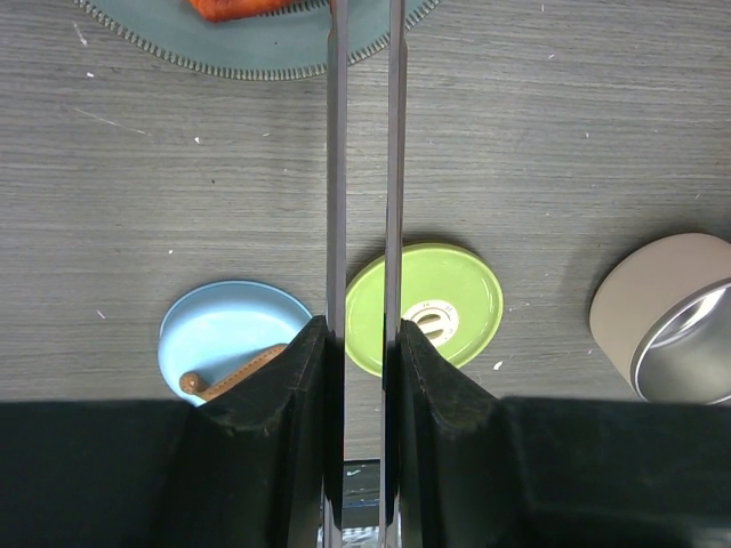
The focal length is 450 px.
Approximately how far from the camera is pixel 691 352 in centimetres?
34.8

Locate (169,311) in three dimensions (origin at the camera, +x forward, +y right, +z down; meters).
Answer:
(0.294, -0.129, 0.023)

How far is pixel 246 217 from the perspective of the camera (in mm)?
267

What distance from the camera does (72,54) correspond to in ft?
0.692

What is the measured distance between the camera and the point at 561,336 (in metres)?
0.356

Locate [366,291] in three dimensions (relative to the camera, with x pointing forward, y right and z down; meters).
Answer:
(0.290, 0.000, 0.010)

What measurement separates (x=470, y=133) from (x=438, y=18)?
62mm

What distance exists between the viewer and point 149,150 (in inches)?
9.42

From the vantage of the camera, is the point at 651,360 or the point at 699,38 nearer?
the point at 699,38

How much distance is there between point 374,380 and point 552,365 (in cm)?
15.1

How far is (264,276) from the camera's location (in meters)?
0.291

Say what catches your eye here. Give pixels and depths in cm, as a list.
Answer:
- teal plate (274, 46): 20.4 cm
- table (594, 137): 26.8 cm

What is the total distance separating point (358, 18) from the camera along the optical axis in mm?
201

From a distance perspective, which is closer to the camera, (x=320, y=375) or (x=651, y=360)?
(x=320, y=375)

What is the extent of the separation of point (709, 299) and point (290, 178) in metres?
0.330

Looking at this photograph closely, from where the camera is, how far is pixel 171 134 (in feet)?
0.776

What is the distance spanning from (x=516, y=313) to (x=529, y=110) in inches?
5.87
